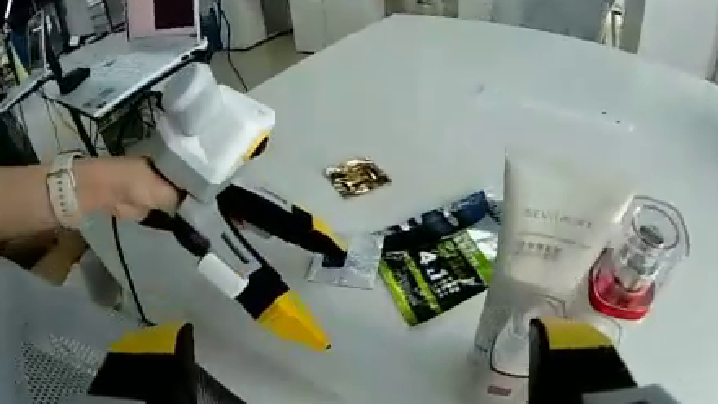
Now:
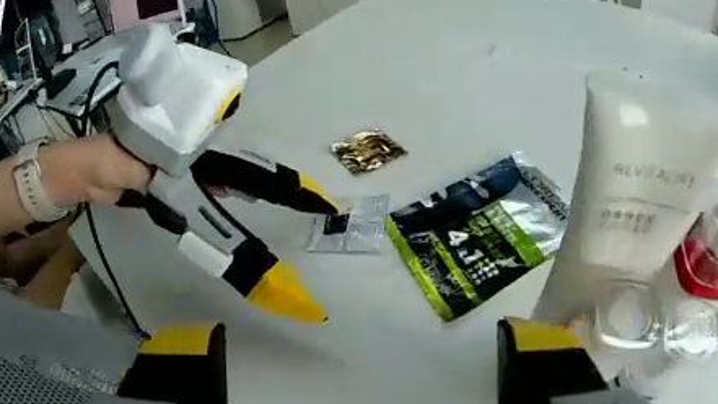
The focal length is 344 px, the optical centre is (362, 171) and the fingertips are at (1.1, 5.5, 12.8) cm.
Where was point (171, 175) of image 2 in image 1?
[199, 201]
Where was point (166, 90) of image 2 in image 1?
[205, 126]
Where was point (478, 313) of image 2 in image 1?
[439, 321]
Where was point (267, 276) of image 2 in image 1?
[278, 301]
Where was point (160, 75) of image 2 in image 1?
[201, 112]
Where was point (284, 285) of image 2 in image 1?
[293, 312]
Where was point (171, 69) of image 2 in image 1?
[211, 108]
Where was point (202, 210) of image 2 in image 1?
[224, 237]
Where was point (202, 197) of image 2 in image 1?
[225, 225]
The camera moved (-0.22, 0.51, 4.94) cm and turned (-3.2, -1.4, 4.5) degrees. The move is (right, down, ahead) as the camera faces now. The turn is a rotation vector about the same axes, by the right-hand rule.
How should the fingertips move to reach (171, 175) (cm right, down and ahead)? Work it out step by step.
Same point in image 1: (199, 201)
Lens distortion: too large to triangulate
Depth ~ 17.8 cm
Right of the camera ~ -11.1 cm
Down from the camera ~ 0.2 cm
Offset = (right, down, depth) - fingertips = (-11.1, 0.2, 17.8) - (1.1, 5.5, 12.8) = (-12.2, -5.3, 5.0) cm
Is that point where the fingertips would close? no
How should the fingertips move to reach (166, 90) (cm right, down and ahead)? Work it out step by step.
Same point in image 1: (205, 126)
Lens distortion: too large to triangulate
Depth ~ 15.9 cm
Right of the camera ~ -10.5 cm
Down from the camera ~ -4.4 cm
Offset = (right, down, depth) - fingertips = (-10.5, -4.4, 15.9) - (1.1, 5.5, 12.8) = (-11.6, -9.9, 3.1) cm
Is that point where the fingertips would close? no
